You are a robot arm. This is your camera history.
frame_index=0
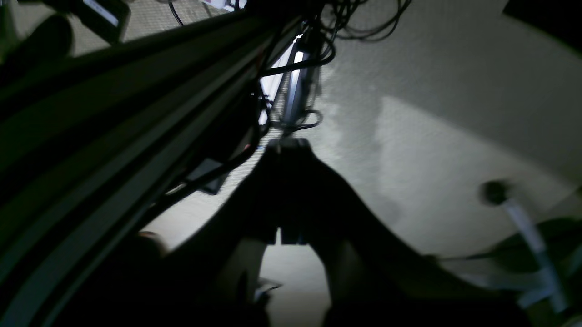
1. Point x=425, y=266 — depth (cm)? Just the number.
5.5
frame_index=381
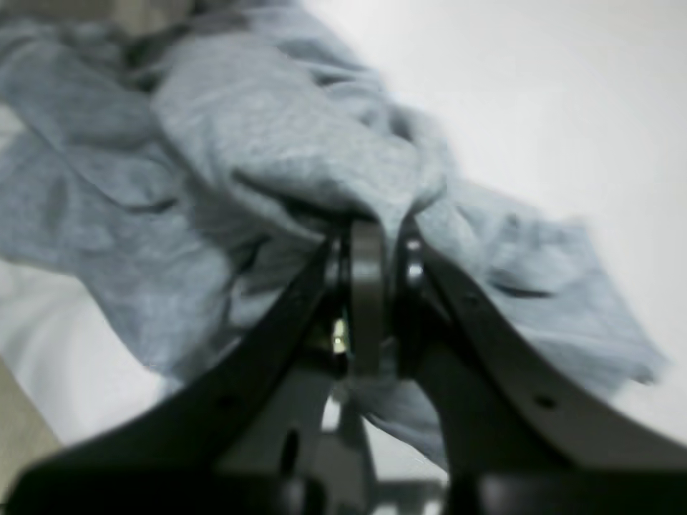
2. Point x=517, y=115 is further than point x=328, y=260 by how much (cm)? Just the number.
23.0
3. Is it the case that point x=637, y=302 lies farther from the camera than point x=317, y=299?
yes
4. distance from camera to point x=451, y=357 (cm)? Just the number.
7.8
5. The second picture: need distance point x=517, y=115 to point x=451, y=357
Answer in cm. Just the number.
31.7
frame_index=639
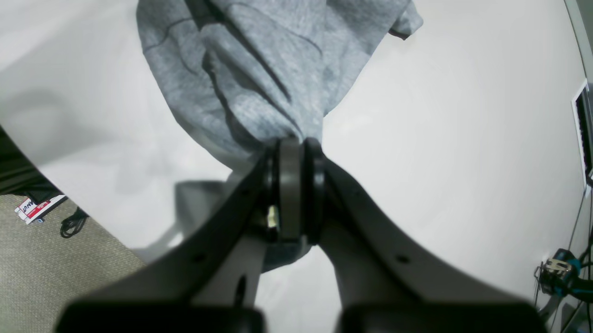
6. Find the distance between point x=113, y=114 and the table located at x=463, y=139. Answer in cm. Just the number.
42.9
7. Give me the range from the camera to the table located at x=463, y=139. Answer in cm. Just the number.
37.2
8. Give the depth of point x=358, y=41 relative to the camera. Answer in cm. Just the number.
27.2
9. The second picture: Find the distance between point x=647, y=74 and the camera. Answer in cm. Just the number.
35.5
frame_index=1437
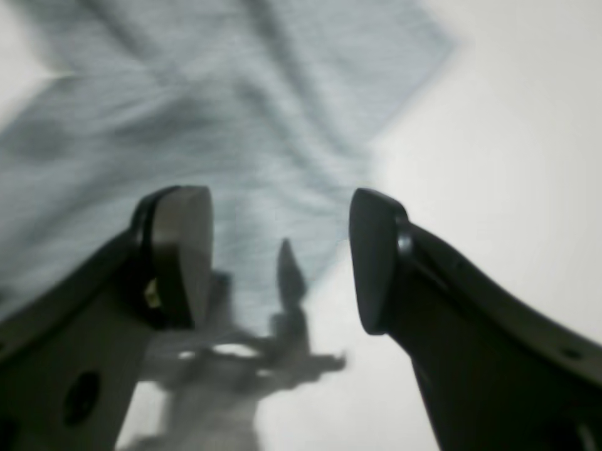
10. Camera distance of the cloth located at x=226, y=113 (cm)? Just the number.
22.6
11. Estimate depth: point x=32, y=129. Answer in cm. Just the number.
19.0
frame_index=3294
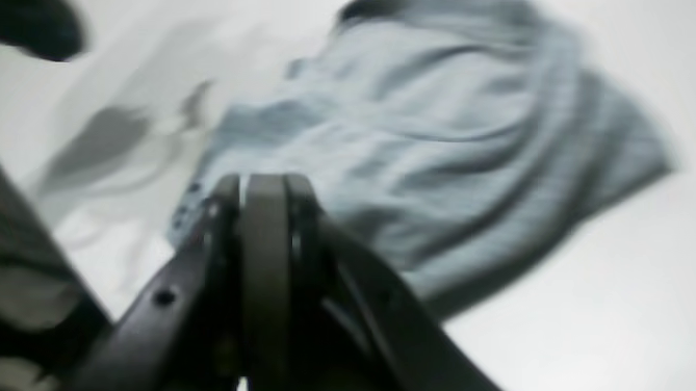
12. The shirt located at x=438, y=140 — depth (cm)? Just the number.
32.9
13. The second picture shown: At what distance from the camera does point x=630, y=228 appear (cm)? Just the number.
32.6
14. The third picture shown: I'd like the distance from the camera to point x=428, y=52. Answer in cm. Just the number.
32.4
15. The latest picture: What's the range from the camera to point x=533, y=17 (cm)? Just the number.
35.0
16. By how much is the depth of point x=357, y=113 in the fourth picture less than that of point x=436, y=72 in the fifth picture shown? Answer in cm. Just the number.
9.4
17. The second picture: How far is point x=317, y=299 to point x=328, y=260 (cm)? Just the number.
1.7
